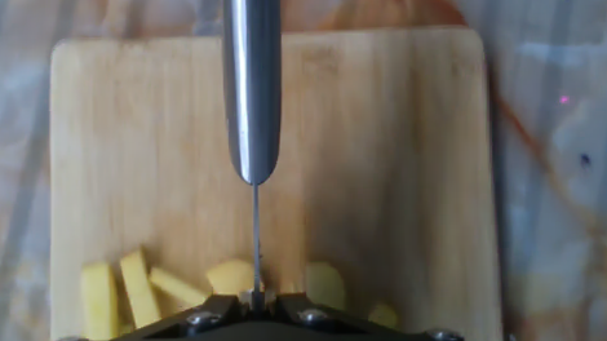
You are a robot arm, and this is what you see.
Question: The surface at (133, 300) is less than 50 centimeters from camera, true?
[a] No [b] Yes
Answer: b

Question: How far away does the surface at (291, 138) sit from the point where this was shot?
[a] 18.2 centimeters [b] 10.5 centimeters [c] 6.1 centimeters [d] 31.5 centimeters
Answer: d

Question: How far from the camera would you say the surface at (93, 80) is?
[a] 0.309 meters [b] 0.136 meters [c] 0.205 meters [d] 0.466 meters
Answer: a

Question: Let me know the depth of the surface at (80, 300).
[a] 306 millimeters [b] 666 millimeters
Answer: a

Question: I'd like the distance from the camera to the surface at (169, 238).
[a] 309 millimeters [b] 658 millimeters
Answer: a

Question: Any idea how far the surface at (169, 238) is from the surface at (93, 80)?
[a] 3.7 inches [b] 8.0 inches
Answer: a

